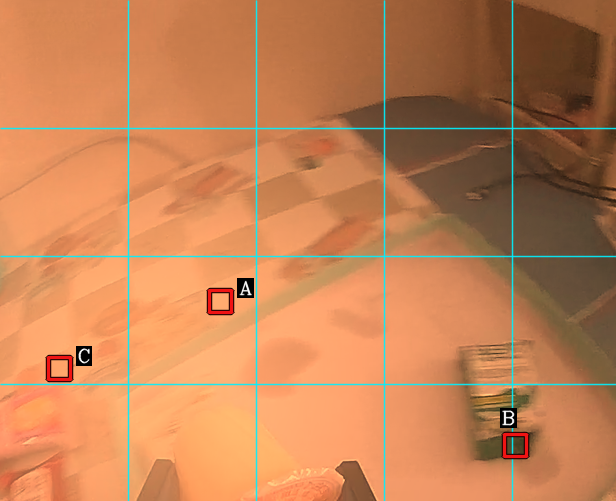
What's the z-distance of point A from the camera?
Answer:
0.332 m
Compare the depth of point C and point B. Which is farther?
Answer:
point C
